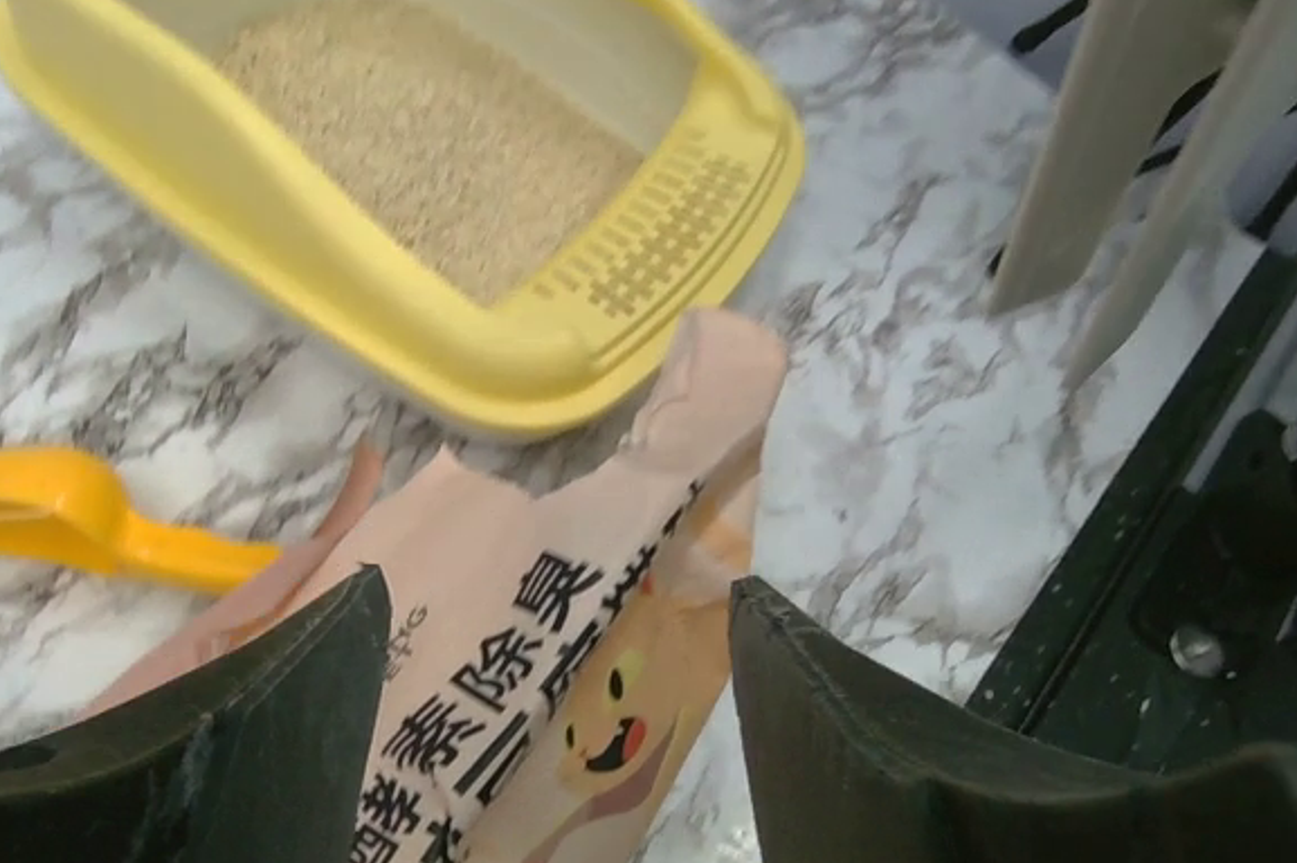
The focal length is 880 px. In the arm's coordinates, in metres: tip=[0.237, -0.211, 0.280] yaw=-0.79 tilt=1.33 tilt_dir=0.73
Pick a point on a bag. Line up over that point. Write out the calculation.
Bag: pixel (556, 675)
Where the gripper would land: (514, 706)
Offset right in the image ~ 0.011 m
Offset up in the image ~ 0.009 m
Image right, in the arm's axes = (cos(yaw), sin(yaw)) = (cos(-0.79), sin(-0.79)) = (0.704, -0.710)
Image up, in the arm's axes = (-sin(yaw), cos(yaw)) = (0.710, 0.704)
Move = offset right * image right + offset up * image up = 0.011 * (0.704, -0.710) + 0.009 * (0.710, 0.704) = (0.014, -0.001) m
Target = tip + move = (0.237, -0.211) + (0.014, -0.001) = (0.251, -0.212) m
Length of the move = sqrt(0.014**2 + (-0.001)**2) = 0.014 m
Lined up already (within 0.02 m)? 0.014 < 0.02, so yes
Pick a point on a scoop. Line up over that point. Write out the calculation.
Scoop: pixel (52, 506)
Where the gripper would land: (514, 706)
Offset right in the image ~ -0.177 m
Offset up in the image ~ 0.097 m
Image right, in the arm's axes = (cos(yaw), sin(yaw)) = (cos(-0.79), sin(-0.79)) = (0.704, -0.710)
Image up, in the arm's axes = (-sin(yaw), cos(yaw)) = (0.710, 0.704)
Move = offset right * image right + offset up * image up = -0.177 * (0.704, -0.710) + 0.097 * (0.710, 0.704) = (-0.056, 0.194) m
Target = tip + move = (0.237, -0.211) + (-0.056, 0.194) = (0.181, -0.017) m
Length of the move = sqrt((-0.056)**2 + 0.194**2) = 0.202 m
Lined up already (within 0.02 m)? 0.202 >= 0.02, so no
